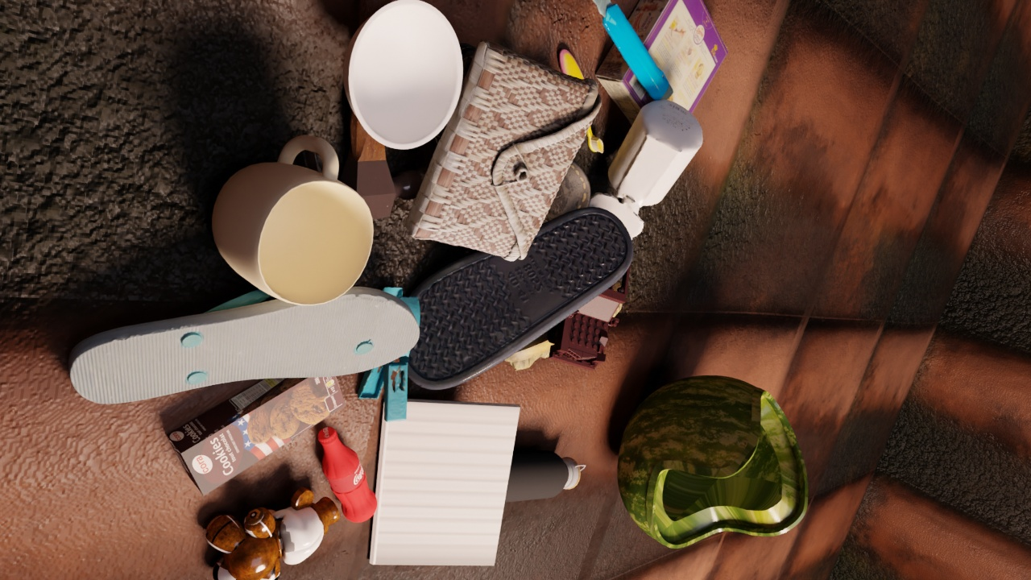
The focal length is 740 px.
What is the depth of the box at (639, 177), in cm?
84.7
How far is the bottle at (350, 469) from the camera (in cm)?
73.5
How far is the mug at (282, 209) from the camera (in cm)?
55.7
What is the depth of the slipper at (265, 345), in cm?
59.4
